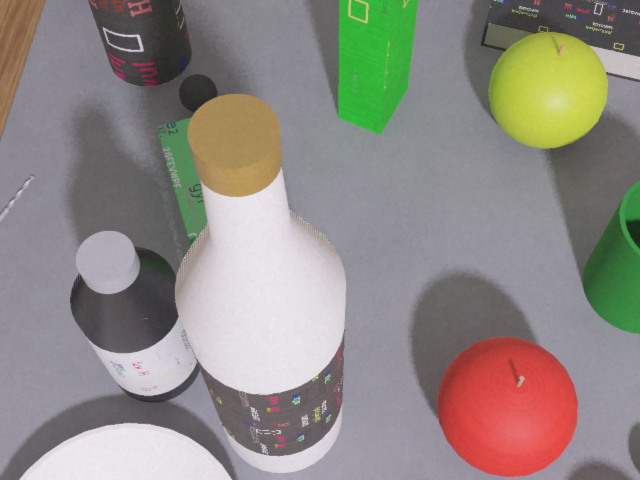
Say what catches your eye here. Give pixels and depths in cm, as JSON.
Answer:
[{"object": "bottle", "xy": [132, 317], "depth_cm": 44.6}]

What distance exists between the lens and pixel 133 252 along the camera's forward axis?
16.91 inches

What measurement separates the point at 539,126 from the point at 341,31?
0.152 m

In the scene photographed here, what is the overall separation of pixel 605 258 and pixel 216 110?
0.335 meters

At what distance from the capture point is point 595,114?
0.587 meters

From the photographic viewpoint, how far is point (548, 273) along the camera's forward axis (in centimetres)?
58.2

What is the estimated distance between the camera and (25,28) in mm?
1959

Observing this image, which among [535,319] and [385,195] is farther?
[385,195]

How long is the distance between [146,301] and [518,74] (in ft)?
0.994

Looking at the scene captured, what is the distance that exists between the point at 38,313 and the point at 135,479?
13.8 centimetres

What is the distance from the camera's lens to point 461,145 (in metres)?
0.635

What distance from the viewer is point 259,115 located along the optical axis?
0.906 ft

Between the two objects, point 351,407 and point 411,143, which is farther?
point 411,143

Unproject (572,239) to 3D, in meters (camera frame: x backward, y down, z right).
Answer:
(-0.595, 0.000, 0.178)

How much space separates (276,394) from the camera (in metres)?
0.389

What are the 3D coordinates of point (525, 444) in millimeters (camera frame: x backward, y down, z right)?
(-461, 112, 112)

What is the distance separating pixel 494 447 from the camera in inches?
18.27

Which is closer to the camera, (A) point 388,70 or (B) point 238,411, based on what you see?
(B) point 238,411
